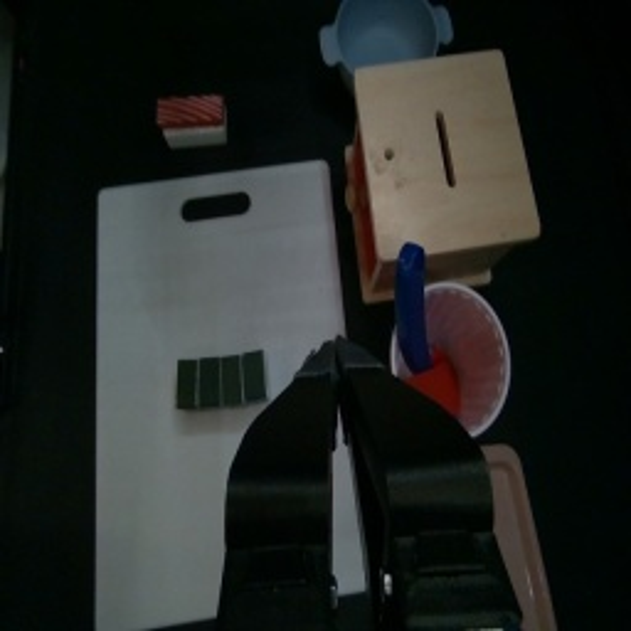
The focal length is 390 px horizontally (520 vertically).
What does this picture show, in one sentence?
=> A dark gripper reaches over a white cutting board, with a wooden box, a cup and other small items around it on a dark surface.
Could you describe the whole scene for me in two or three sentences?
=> In a dimly lit view from above, a black gripper points over a white cutting board holding a row of dark green pieces. To the right are a wooden box with a slot in its top, a pale cup with a blue and red object in it, and part of a pinkish tray. A light blue bowl with handles sits at the top, and a small red and white block lies above the board.
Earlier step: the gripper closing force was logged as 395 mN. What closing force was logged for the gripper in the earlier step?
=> 395 mN
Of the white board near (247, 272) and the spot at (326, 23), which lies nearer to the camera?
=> white board near (247, 272)
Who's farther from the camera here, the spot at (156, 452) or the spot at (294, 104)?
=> spot at (294, 104)
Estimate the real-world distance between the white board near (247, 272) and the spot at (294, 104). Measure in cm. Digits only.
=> 18.0
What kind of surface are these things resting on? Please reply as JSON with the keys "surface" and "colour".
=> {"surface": "flat tabletop or similar", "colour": "black or very dark"}
